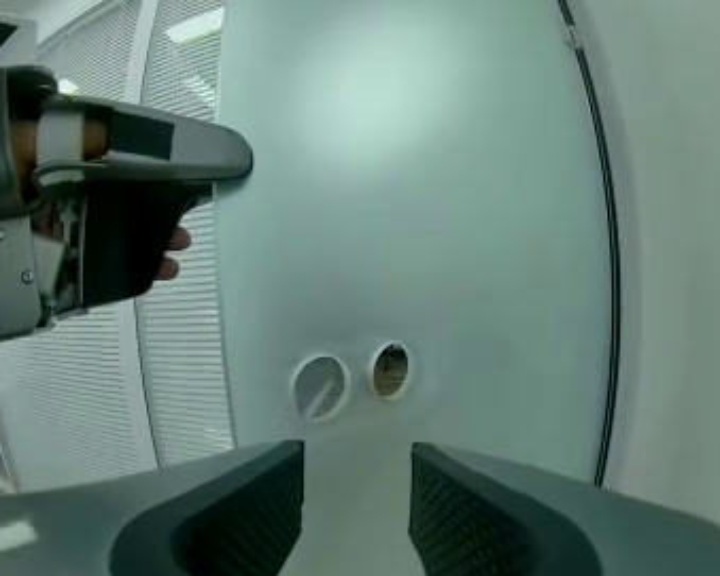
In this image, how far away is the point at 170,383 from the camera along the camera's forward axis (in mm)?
810

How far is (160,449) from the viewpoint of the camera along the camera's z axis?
824mm

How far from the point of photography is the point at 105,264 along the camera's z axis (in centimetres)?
14.4

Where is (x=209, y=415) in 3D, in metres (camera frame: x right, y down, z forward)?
(-0.414, 0.349, 0.794)

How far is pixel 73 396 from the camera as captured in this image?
0.871m

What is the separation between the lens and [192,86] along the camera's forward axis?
777 mm

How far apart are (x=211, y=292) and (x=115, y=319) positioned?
369mm

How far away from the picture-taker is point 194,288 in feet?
2.588

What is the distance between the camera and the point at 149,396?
82.3 centimetres

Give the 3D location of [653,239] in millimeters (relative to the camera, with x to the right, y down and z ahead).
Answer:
(614, -105, 533)

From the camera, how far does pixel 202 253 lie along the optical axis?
30.75 inches

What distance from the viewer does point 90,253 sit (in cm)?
13.6

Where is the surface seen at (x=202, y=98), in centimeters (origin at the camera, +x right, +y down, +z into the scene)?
(-43.8, -53.2, 77.2)
